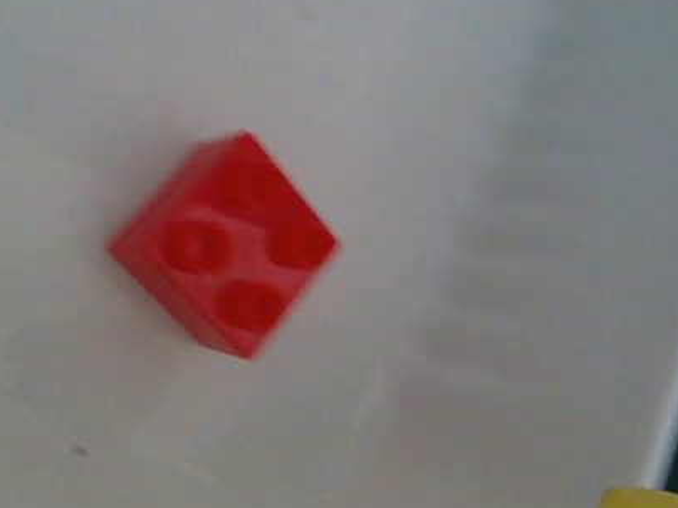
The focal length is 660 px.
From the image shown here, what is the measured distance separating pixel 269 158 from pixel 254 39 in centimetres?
3.0

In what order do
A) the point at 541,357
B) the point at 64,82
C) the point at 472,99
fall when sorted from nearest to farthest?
1. the point at 64,82
2. the point at 541,357
3. the point at 472,99

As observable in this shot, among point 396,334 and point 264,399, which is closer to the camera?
point 264,399

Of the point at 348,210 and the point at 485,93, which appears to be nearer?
the point at 348,210

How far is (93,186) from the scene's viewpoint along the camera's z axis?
0.407 ft

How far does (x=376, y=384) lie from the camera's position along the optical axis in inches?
6.82

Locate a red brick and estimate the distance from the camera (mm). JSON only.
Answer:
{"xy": [222, 245], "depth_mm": 129}

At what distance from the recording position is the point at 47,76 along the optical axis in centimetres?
11.7

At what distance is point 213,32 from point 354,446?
10.5cm

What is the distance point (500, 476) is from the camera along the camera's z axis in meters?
0.150

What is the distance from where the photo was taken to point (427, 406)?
173mm

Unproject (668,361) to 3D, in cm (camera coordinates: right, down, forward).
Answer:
(6.8, 2.3, 14.6)

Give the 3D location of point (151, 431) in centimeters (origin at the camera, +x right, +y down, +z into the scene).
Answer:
(-4.0, 3.8, 13.5)

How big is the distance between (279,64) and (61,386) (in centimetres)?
8.4

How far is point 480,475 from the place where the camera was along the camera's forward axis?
0.153 meters

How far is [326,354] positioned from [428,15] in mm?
92

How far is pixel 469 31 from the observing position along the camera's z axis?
0.186 metres

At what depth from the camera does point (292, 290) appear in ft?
0.454
